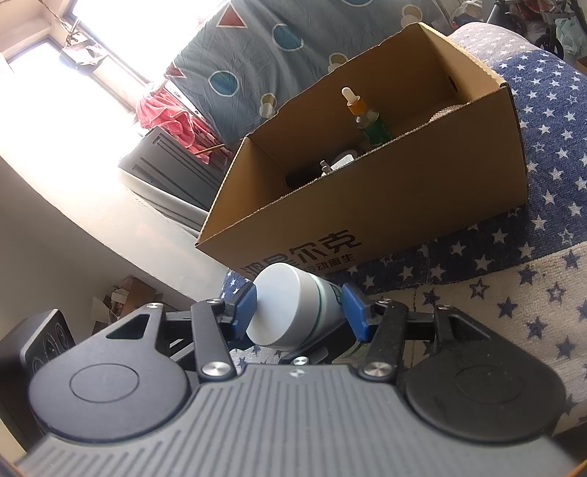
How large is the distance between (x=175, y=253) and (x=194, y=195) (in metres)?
0.413

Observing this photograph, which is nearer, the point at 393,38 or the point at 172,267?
the point at 393,38

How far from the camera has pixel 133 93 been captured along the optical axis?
6.423 feet

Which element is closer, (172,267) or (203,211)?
(172,267)

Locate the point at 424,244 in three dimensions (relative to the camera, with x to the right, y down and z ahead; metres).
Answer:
(0.120, 0.019, 0.238)

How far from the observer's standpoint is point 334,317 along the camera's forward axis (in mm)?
139

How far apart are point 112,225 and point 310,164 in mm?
954

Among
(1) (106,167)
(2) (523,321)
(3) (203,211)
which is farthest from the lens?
(3) (203,211)

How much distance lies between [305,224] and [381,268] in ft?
0.293

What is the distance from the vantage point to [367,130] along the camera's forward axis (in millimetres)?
325

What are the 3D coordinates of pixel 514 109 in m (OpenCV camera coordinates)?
(0.137, -0.072, 0.120)

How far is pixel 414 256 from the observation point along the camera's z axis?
0.783 feet

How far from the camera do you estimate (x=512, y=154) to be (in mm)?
145

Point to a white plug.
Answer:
[339, 161]

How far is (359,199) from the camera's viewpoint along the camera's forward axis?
0.670 ft

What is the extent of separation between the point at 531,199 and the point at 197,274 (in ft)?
4.166

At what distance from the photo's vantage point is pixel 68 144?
91.8cm

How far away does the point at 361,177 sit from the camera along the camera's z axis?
0.187 metres
